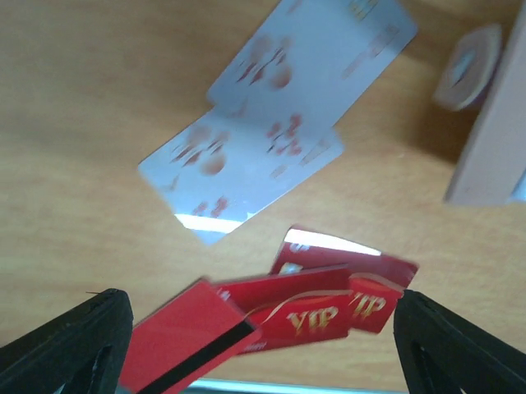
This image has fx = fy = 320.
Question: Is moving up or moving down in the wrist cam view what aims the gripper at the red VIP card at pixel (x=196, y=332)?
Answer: down

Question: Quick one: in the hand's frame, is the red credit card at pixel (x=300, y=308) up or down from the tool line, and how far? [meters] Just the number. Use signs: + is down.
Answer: 0.070

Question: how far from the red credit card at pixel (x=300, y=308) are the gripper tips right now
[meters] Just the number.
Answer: 0.100

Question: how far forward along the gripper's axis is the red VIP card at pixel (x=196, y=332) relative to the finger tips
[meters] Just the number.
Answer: 0.059

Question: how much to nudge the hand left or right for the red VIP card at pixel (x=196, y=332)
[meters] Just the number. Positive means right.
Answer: -0.039

